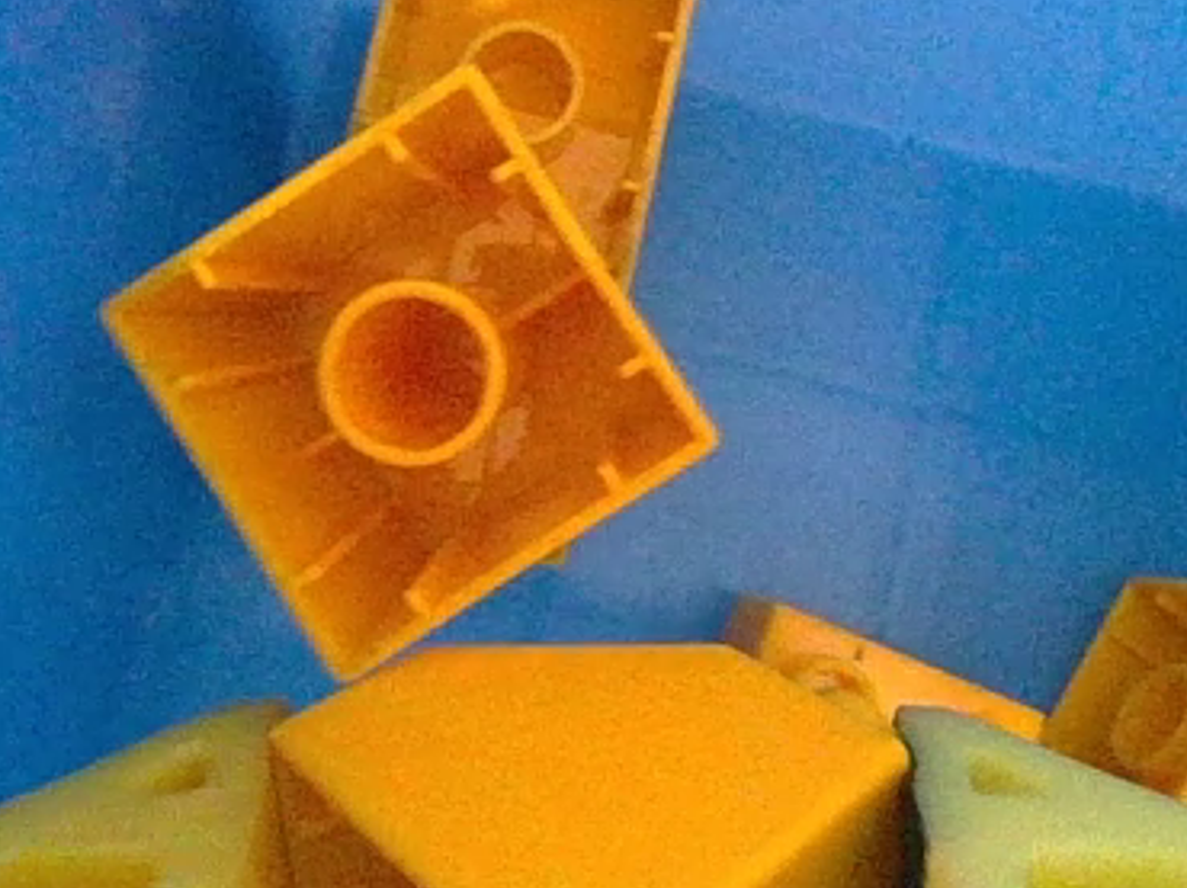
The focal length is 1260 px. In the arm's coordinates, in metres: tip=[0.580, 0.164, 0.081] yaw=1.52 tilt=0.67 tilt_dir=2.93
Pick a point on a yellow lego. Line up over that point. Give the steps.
Yellow lego: at (553, 774)
Spot straight below the gripper: (589, 786)
Offset right in the image: about -0.004 m
Offset up in the image: about 0.004 m
Image right, in the arm's axes = (cos(yaw), sin(yaw)) = (cos(1.52), sin(1.52)) = (0.051, 0.999)
Image up, in the arm's axes = (-sin(yaw), cos(yaw)) = (-0.999, 0.051)
Move = offset right * image right + offset up * image up = -0.004 * (0.051, 0.999) + 0.004 * (-0.999, 0.051) = (-0.004, -0.004) m
Goal = tip + move = (0.580, 0.164) + (-0.004, -0.004) = (0.576, 0.160) m
Length of the move = sqrt((-0.004)^2 + (-0.004)^2) = 0.006 m
Lined up already (within 0.02 m)? 0.006 < 0.02, so yes
